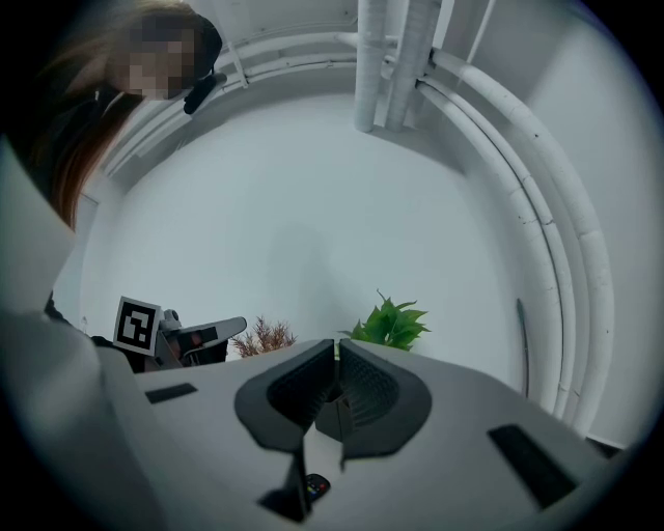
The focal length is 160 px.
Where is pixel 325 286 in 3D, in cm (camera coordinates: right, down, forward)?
(-4.1, 9.3, 58.9)

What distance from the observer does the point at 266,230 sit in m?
0.651

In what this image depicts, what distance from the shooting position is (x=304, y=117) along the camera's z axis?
0.864 metres

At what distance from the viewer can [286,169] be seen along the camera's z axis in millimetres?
735

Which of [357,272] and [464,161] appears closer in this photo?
[357,272]

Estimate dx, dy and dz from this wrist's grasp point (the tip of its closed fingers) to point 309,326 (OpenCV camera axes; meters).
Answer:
(-0.090, 0.183, 0.447)

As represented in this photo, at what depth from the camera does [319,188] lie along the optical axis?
699mm

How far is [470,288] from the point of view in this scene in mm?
570

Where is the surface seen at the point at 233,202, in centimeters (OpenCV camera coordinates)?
(-52.3, -30.5, 69.7)

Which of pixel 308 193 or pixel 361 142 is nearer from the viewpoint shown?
pixel 308 193

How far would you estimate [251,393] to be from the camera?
0.141 ft

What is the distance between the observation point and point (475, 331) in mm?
524

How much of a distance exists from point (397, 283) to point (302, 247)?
0.405 m

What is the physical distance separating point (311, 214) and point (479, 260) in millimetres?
819

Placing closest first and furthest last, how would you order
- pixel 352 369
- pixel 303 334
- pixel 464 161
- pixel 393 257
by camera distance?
pixel 352 369
pixel 303 334
pixel 393 257
pixel 464 161

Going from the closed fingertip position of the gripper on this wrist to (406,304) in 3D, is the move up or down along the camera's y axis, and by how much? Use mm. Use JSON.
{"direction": "down", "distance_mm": 65}

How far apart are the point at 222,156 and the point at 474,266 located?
5.241ft

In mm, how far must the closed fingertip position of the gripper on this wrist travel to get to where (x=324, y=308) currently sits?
480

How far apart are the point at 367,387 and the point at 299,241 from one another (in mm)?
610

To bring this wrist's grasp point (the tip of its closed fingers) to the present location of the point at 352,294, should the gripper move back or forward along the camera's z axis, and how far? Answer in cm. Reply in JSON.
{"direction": "forward", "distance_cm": 47.4}

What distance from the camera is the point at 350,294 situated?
580 mm

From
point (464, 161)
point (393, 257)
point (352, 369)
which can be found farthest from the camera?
point (464, 161)

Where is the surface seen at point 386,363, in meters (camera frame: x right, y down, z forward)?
(0.024, 0.049, 0.067)

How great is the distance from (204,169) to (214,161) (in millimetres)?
84

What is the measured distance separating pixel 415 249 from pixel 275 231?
0.599 m

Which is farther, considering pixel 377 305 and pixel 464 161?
pixel 464 161

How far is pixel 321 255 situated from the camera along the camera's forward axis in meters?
0.619
